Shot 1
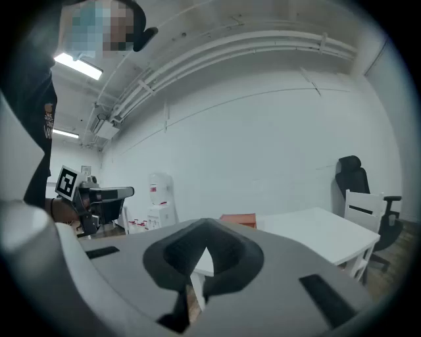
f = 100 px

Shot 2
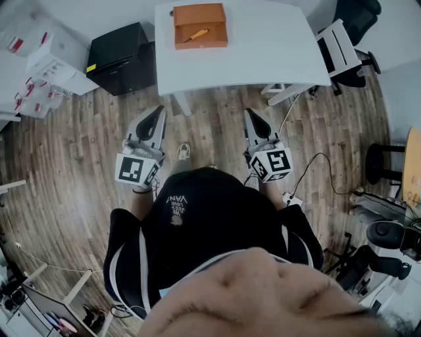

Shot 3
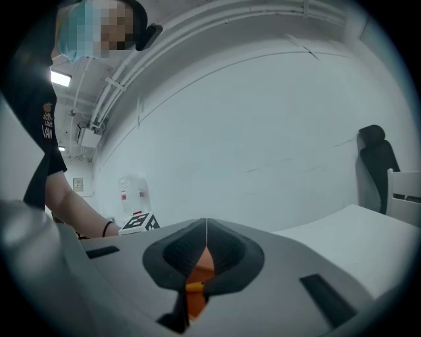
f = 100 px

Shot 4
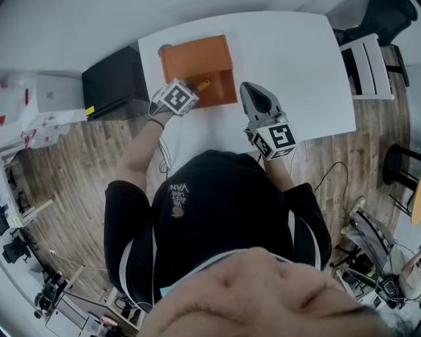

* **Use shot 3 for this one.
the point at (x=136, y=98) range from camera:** 138 cm
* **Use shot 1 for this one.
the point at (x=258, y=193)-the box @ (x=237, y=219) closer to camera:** the box @ (x=237, y=219)
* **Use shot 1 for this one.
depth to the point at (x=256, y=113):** 106 cm
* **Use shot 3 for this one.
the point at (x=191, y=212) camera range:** 80 cm
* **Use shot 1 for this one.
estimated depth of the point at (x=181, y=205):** 130 cm
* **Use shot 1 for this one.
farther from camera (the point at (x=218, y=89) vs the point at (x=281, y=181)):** the point at (x=218, y=89)
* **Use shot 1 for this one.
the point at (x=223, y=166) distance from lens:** 114 cm
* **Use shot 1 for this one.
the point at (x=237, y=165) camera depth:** 109 cm
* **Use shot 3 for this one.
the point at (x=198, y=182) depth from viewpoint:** 79 cm
